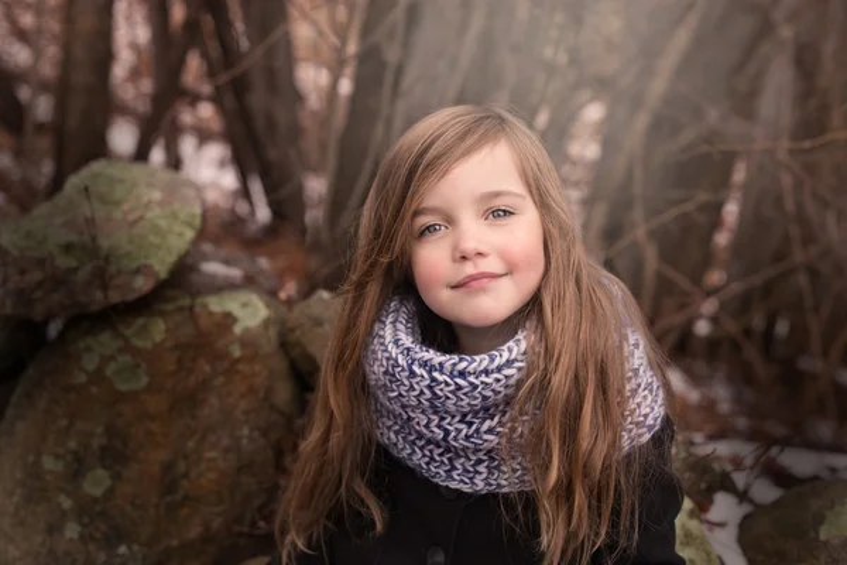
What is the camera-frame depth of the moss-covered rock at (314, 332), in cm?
231.1
